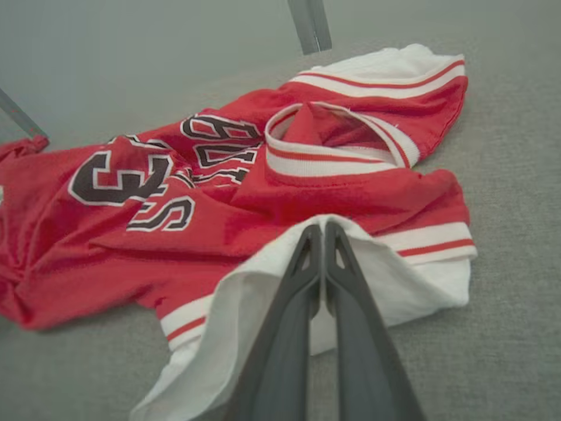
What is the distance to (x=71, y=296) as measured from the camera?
7.75 inches

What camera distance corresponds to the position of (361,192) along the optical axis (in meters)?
0.130

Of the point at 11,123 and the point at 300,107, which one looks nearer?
the point at 300,107

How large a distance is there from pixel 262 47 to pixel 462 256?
0.643m

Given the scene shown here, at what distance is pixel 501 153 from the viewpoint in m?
0.153

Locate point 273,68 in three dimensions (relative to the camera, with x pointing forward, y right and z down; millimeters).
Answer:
(368, -9, -182)

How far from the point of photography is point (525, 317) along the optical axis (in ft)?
0.351

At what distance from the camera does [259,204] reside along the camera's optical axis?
16.1 centimetres

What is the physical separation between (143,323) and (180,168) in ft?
0.349

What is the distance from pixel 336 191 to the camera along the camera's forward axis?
0.133m

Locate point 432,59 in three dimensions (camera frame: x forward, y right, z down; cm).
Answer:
(18.5, 10.4, -10.4)

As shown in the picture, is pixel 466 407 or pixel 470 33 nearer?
pixel 466 407

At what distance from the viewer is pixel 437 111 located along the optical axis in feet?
0.588

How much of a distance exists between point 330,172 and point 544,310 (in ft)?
0.356

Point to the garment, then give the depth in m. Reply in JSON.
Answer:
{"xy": [172, 204], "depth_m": 0.183}

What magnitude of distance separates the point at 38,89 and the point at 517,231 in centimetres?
107.9

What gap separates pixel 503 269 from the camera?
4.70 inches
